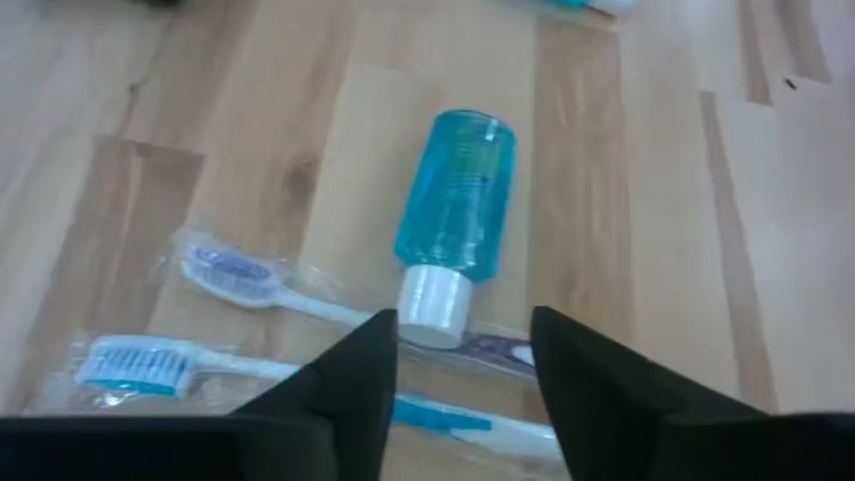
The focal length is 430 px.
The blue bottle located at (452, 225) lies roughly 1.7 inches from the fingertips.
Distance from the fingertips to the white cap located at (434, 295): 1.1 inches.
